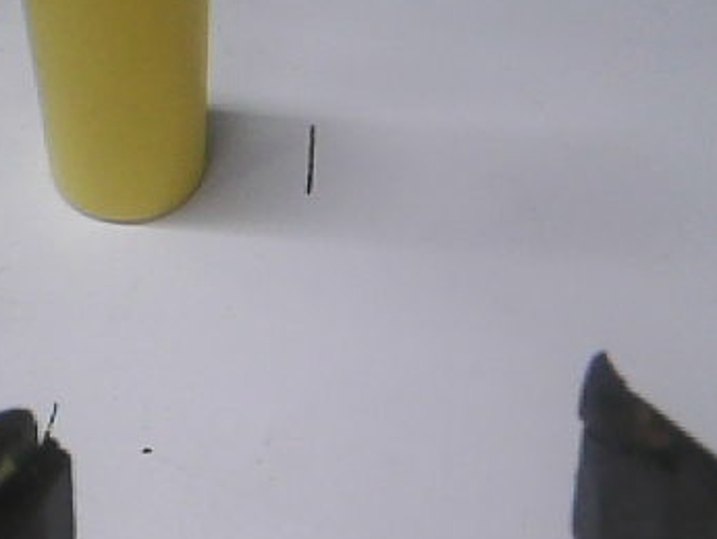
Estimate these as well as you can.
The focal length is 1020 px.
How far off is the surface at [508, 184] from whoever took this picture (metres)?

0.438

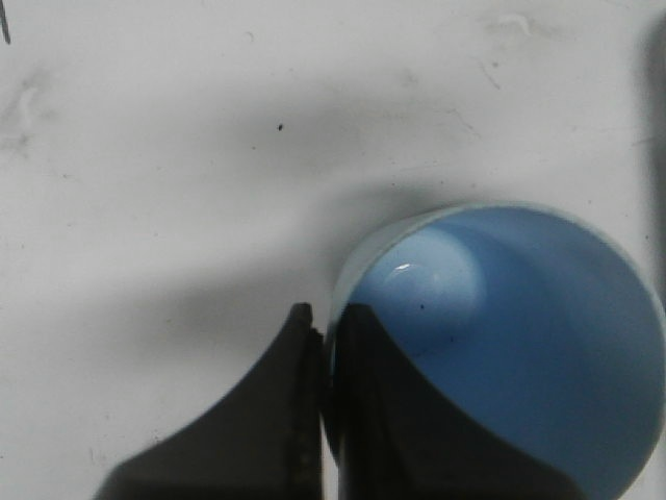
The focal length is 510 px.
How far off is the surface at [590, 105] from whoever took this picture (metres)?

0.189

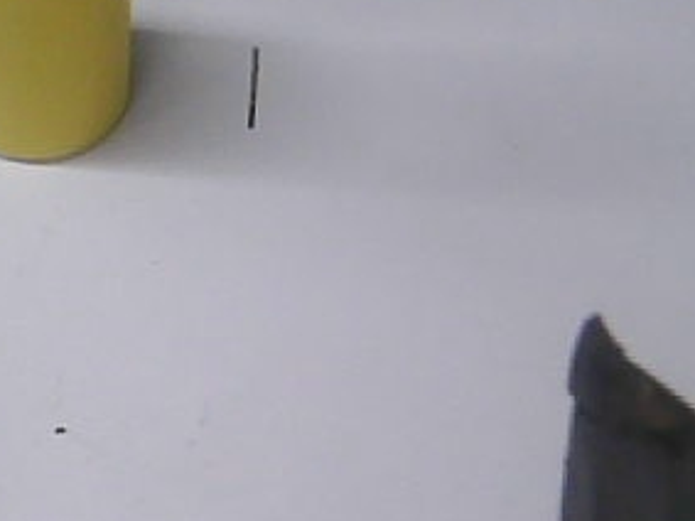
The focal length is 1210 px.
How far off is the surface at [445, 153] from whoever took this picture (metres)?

0.428

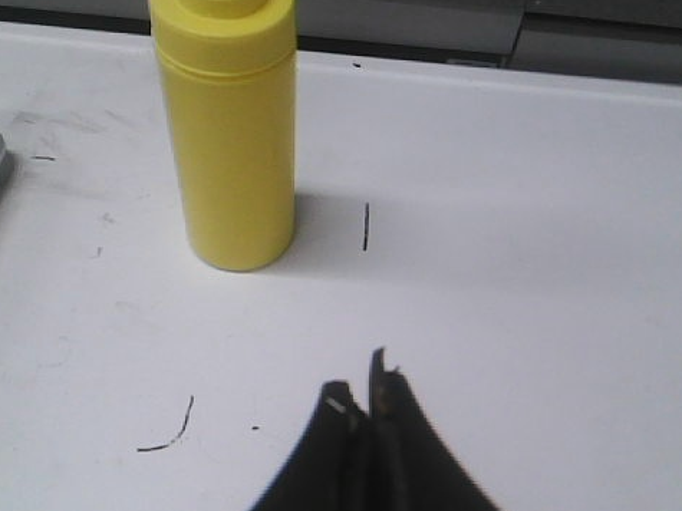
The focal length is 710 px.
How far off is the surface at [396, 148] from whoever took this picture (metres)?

0.478

